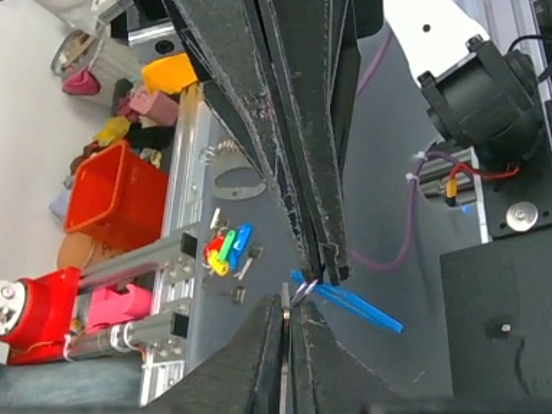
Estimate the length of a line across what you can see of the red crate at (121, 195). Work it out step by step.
Physical size ≈ 35.9 cm
Opposite edges: (107, 247), (129, 148)
Size in pixels = √((129 - 107)² + (247 - 148)²) = 101 px
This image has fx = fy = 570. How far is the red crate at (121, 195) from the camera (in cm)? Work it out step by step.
Depth = focal length · physical size / size in pixels = 570 · 35.9 / 101 = 202.6 cm
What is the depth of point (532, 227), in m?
0.52
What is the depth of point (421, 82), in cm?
47.0
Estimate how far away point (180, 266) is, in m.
0.83
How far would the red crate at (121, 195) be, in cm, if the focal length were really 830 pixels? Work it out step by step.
Depth = focal length · physical size / size in pixels = 830 · 35.9 / 101 = 295.0 cm
